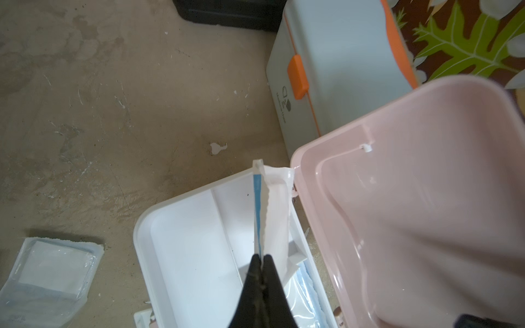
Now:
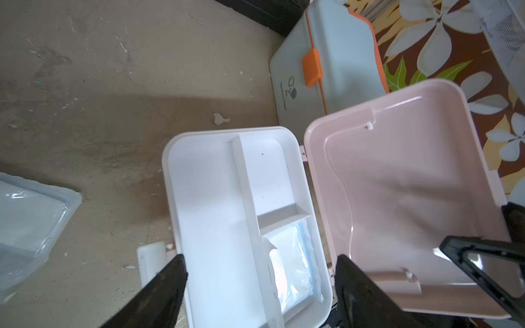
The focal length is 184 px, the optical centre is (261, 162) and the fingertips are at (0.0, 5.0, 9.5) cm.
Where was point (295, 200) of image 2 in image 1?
[292, 237]
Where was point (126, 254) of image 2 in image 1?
[145, 291]
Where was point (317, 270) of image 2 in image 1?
[324, 316]
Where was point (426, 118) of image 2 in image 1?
[447, 128]
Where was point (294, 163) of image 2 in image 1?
[283, 199]
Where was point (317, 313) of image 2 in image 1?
out of view
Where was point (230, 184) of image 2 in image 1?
[218, 234]
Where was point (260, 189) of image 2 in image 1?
[250, 233]
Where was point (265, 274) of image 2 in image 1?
out of view
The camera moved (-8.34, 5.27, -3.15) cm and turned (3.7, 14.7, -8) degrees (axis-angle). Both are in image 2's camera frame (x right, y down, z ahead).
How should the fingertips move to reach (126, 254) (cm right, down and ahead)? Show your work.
Match in image 1: (145, 291)
Lens distortion: small
Without the rotation = (145, 291) rotated by (-3.7, -14.7, 8) degrees = (28, 320)
Shift in x = 28 - 126 = -98 px
Pixels from centre = 28 - 261 = -233 px
Depth = (focal length * move right - pixels from centre * move ahead) / shift = (184 * (-8.34) - (-233) * (-3.15)) / (-98) = (-1534.56 - 733.95) / (-98) = -2268.51 / (-98) = 23.1 cm
Right of the camera: about -17.0 cm
Down from the camera: about 10.9 cm
From the fingertips = (right, down, depth) - fingertips = (-17.0, 10.9, 23.1) - (0.0, 5.0, 9.5) = (-17.0, 5.9, 13.6) cm
Between the fingers? no
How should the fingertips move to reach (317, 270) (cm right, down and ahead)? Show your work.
Match in image 1: (324, 316)
Lens distortion: small
Without the rotation = (324, 316) rotated by (-3.7, -14.7, 8) degrees = (254, 335)
Shift in y = 335 - 270 = 65 px
Pixels from centre = 335 - 162 = 173 px
Depth = (focal length * move down - pixels from centre * move ahead) / shift = (184 * 5.27 - 173 * (-3.15)) / 65 = (969.68 - (-544.95)) / 65 = 1514.63 / 65 = 23.3 cm
Right of the camera: about 7.1 cm
Down from the camera: about 12.8 cm
From the fingertips = (right, down, depth) - fingertips = (7.1, 12.8, 23.3) - (0.0, 5.0, 9.5) = (7.1, 7.8, 13.8) cm
Between the fingers? no
